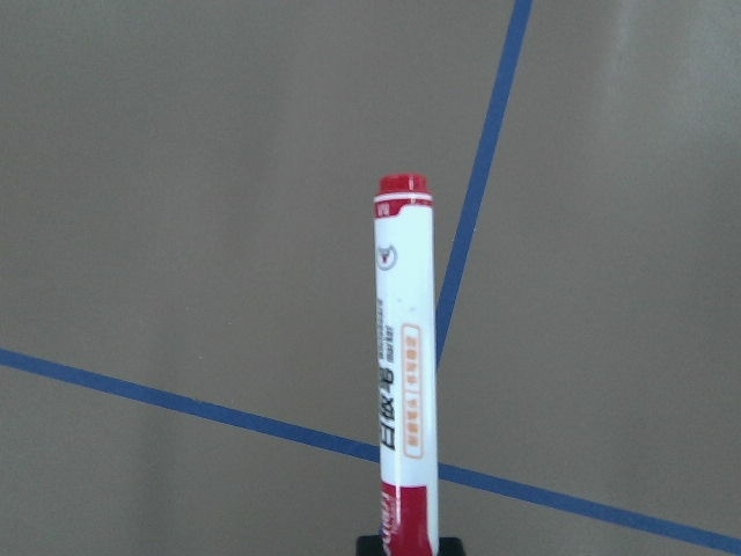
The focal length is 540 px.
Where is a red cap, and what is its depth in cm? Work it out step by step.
Position in the image: (397, 182)
Opposite edges: (380, 184), (426, 183)
Size in pixels = √((426 - 380)² + (184 - 183)²) = 46 px
Actual size ≈ 1.1 cm
Distance from the camera = focal length × actual size / size in pixels = 540 × 1.1 / 46 = 12.9 cm
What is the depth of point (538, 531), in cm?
33.5
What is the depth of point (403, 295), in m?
0.123
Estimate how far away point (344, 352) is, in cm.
33.2
